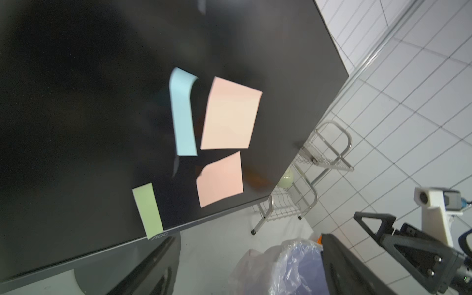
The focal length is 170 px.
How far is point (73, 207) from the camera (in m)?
0.15
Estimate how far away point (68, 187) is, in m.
0.14
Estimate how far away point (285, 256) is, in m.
0.24
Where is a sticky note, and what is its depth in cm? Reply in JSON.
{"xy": [233, 99], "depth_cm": 19.9}
